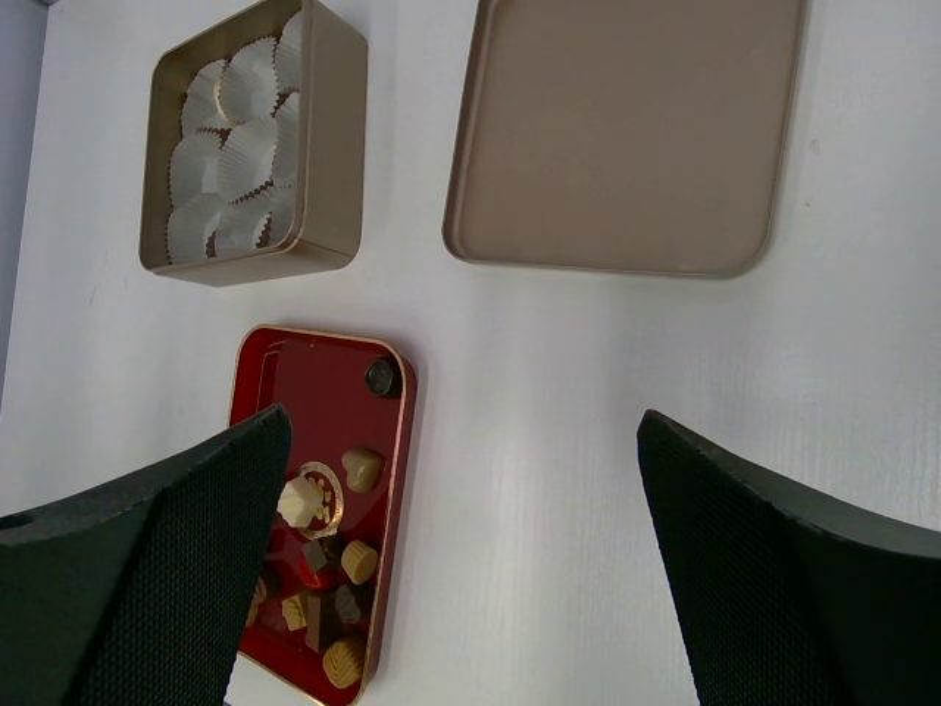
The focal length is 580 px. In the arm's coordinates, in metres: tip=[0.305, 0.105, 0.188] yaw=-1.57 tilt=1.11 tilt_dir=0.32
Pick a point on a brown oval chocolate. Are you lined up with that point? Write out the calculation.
Brown oval chocolate: at (363, 464)
Spot straight below the gripper: (649, 429)
Offset right in the image ~ -0.181 m
Offset up in the image ~ -0.023 m
Image right, in the arm's axes = (cos(yaw), sin(yaw)) = (cos(-1.57), sin(-1.57)) = (0.001, -1.000)
Image up, in the arm's axes = (-sin(yaw), cos(yaw)) = (1.000, 0.001)
Move = offset right * image right + offset up * image up = -0.181 * (0.001, -1.000) + (-0.023) * (1.000, 0.001) = (-0.023, 0.181) m
Target = tip + move = (0.305, 0.105) + (-0.023, 0.181) = (0.282, 0.286) m
Length of the move = sqrt((-0.023)**2 + 0.181**2) = 0.182 m
Lined up (within 0.02 m)? 0.182 >= 0.02, so no
